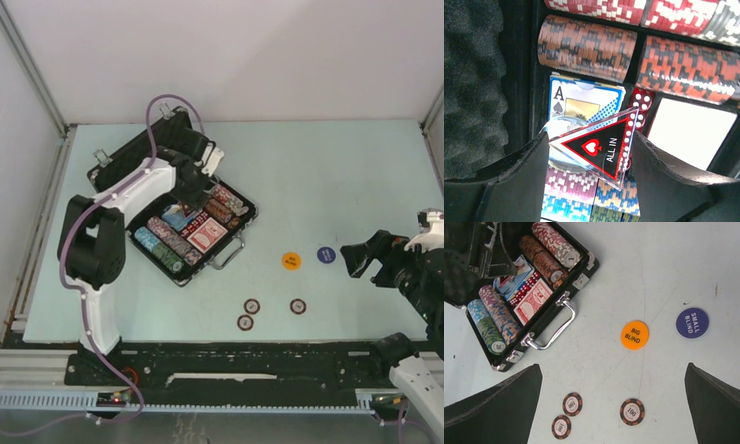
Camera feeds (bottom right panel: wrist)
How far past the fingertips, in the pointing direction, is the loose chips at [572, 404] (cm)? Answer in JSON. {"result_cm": 11.7}
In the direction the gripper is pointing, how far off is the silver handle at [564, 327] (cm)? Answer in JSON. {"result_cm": 25.2}
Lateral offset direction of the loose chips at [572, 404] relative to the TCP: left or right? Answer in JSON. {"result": "left"}
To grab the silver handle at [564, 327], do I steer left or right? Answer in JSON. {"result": "left"}
